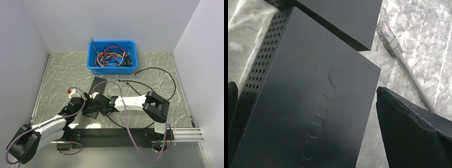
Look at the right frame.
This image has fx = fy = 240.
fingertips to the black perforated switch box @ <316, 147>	43 millimeters
